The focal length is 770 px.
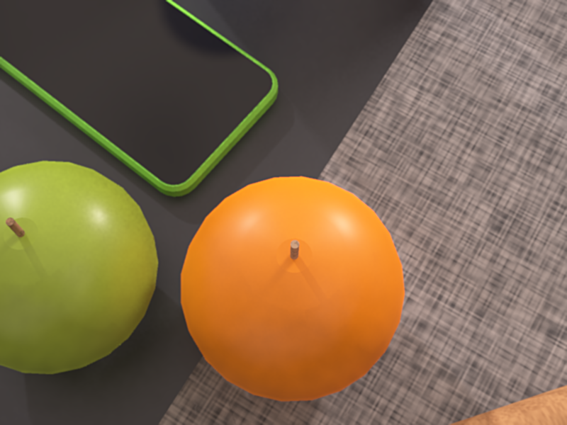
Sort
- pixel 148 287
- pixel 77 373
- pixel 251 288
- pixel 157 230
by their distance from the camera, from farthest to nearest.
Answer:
pixel 157 230, pixel 77 373, pixel 148 287, pixel 251 288

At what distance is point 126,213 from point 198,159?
0.061 metres

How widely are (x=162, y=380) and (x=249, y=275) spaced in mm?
78

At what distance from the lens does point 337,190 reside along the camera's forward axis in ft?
0.821

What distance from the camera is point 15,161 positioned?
0.316 meters

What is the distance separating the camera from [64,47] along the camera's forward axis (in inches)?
12.83

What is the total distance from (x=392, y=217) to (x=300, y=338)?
96 millimetres

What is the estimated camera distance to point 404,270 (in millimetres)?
299

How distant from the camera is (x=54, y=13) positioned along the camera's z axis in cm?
33.2

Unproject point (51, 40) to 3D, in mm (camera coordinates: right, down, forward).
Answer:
(-98, -73, 327)

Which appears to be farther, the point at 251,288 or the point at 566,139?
the point at 566,139

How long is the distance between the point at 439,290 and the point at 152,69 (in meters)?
0.148

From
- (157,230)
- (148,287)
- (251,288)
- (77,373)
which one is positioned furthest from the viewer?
(157,230)

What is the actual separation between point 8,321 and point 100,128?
0.342 ft

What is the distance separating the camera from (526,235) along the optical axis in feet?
0.999

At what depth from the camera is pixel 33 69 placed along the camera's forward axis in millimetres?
322

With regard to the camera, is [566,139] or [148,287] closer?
[148,287]

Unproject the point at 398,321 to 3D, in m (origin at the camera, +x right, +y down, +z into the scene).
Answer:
(0.037, 0.035, 0.250)

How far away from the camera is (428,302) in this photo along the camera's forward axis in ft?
0.966

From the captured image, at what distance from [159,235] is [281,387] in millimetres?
94

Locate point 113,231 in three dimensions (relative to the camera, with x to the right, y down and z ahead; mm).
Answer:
(-54, 6, 244)

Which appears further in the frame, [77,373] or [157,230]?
[157,230]

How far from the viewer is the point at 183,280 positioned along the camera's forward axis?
9.83 inches
